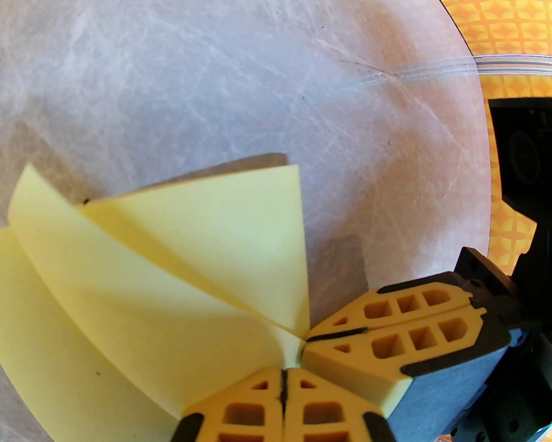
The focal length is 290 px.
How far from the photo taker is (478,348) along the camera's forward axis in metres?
0.07

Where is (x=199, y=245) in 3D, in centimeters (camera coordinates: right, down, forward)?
(-1.9, 0.3, 7.0)

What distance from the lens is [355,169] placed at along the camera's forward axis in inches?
4.43

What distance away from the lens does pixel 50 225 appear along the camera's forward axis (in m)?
0.05

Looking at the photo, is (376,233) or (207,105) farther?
(376,233)

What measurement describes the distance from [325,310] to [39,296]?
3.80 inches

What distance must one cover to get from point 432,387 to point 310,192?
0.07 m

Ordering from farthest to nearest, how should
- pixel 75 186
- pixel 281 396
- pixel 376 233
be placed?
1. pixel 376 233
2. pixel 281 396
3. pixel 75 186

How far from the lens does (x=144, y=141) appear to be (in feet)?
0.19

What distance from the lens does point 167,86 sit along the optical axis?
0.06 m

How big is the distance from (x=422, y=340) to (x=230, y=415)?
0.07m

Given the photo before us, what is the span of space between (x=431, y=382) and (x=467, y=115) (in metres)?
0.34

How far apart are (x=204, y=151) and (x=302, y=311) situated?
2.41 inches

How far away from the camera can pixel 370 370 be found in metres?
0.07

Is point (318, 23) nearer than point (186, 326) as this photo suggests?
No

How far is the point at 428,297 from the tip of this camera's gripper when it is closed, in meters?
0.07

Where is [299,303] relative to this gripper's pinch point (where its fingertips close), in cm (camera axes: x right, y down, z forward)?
(1.3, -2.2, 0.4)

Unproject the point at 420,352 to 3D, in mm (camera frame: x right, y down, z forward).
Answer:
(43, 36, 73)

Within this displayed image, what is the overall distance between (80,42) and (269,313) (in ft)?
0.31

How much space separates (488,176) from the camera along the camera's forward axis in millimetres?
401

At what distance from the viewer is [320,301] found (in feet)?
0.35

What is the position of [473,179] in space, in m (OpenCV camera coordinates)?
(0.243, -0.064, 0.286)

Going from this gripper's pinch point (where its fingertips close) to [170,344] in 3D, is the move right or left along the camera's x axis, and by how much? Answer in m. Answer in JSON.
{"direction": "left", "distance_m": 0.021}

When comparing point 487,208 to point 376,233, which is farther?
point 487,208

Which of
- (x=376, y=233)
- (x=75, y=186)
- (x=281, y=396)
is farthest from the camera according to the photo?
(x=376, y=233)

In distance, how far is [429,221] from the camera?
0.18 m

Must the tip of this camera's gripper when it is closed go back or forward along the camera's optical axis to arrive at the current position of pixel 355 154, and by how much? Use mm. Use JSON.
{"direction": "forward", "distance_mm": 20}
